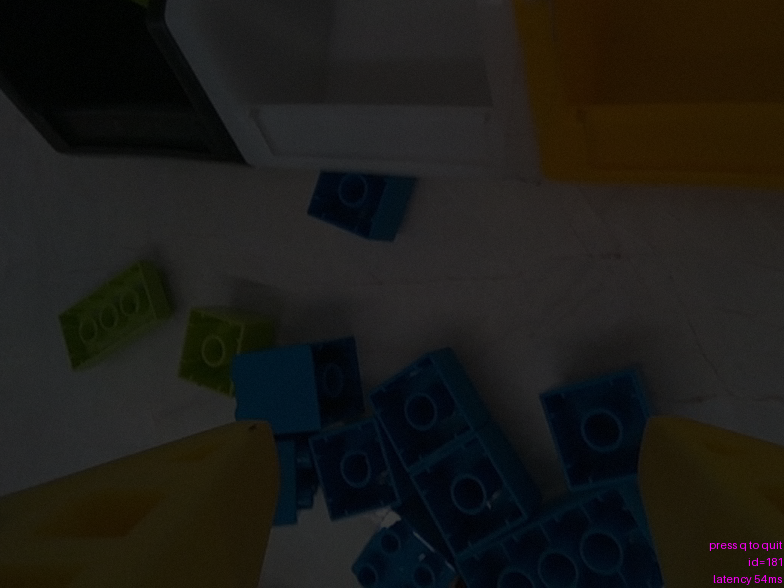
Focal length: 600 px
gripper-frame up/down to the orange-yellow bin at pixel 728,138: Up 1 in
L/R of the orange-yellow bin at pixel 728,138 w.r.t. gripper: Right
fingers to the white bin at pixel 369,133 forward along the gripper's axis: 5 in
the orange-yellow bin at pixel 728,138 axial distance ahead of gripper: 3 in
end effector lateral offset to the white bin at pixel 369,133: Left 1 in
